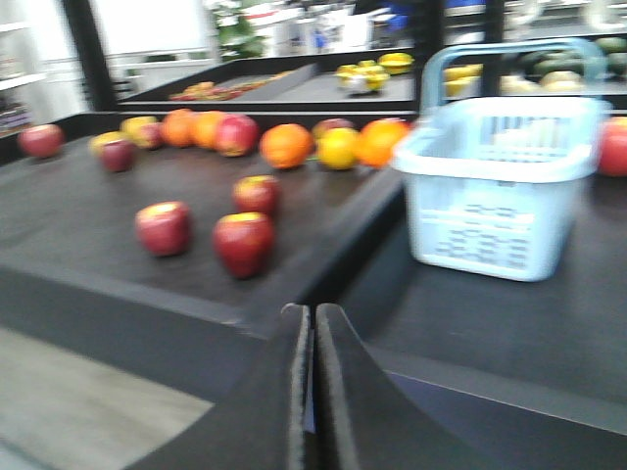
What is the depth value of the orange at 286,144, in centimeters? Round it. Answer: 99 centimeters from the camera.
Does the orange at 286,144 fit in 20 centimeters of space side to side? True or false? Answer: True
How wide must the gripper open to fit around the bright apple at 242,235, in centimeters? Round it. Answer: It measures about 8 centimeters.
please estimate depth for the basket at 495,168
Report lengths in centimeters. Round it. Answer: I'd say 49 centimeters.
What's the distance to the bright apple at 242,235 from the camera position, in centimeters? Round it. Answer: The bright apple at 242,235 sits about 62 centimeters away.
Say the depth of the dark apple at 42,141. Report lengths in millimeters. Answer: I'd estimate 1343 millimeters.
